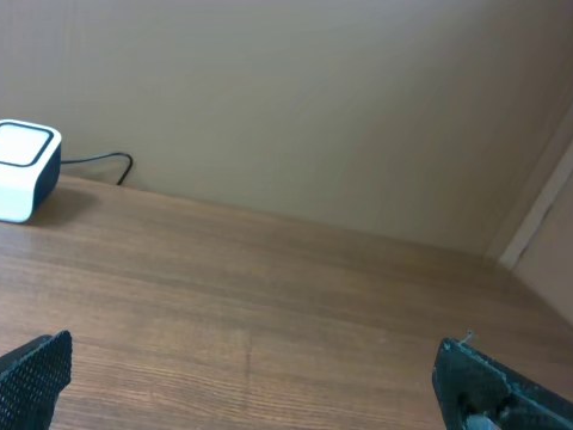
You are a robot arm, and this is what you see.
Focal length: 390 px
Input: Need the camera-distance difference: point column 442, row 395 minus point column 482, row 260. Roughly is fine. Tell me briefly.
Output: Close to -0.62 meters.
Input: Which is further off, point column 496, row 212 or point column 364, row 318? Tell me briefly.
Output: Looks like point column 496, row 212.
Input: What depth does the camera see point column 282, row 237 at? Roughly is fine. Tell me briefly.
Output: It's 0.59 meters away.
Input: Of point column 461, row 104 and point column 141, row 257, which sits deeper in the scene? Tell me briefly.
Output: It would be point column 461, row 104.
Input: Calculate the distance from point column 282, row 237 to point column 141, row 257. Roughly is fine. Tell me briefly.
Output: Looks like 0.22 meters.
